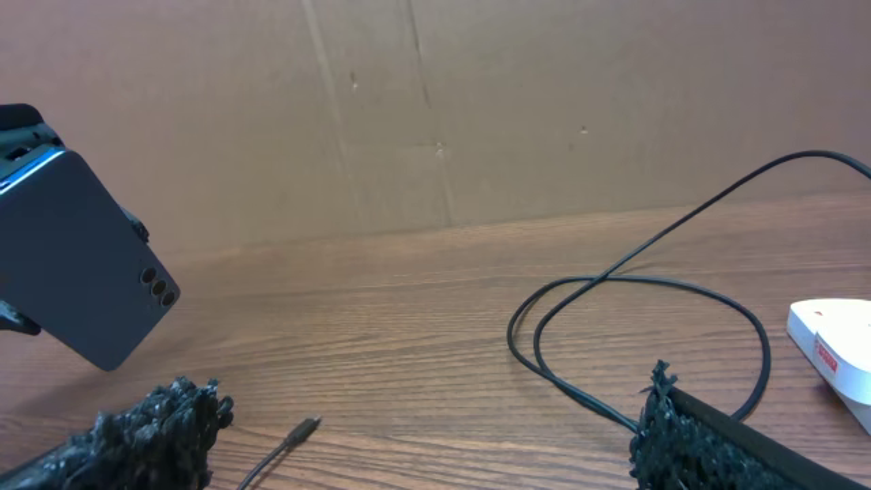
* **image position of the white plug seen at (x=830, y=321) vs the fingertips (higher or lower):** higher
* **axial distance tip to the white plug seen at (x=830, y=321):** 18.4 centimetres
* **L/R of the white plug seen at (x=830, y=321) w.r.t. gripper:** right
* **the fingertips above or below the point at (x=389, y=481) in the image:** above
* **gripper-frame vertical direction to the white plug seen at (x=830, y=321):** down
